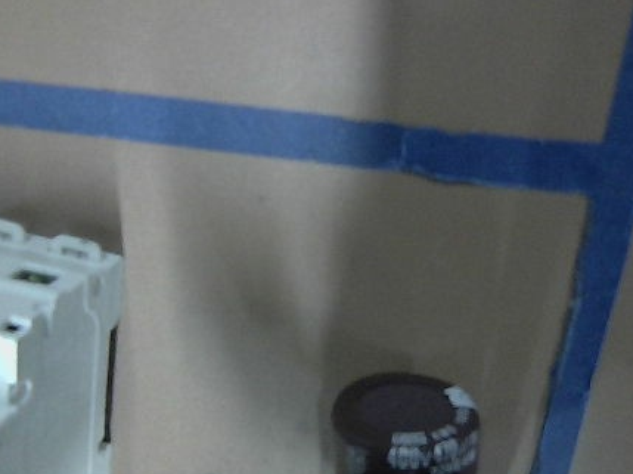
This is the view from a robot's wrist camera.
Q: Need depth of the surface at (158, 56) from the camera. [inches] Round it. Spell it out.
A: Six inches.
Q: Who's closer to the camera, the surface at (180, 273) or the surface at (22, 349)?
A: The surface at (22, 349).
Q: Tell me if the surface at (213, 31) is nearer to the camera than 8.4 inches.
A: Yes.
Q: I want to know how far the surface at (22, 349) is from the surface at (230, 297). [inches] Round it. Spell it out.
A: Two inches.
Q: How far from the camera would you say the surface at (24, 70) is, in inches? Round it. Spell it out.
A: Six inches.
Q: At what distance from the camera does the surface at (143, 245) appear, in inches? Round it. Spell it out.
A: Six inches.
